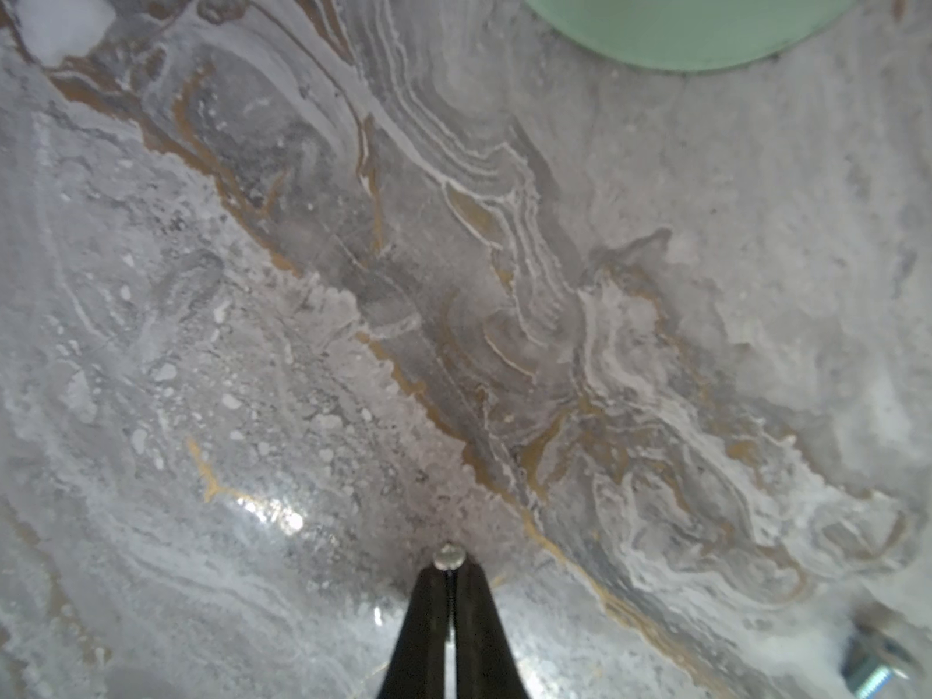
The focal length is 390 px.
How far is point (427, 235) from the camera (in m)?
0.086
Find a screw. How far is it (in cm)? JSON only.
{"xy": [881, 661], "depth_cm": 10.0}
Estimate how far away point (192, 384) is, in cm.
9.0
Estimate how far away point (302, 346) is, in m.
0.089
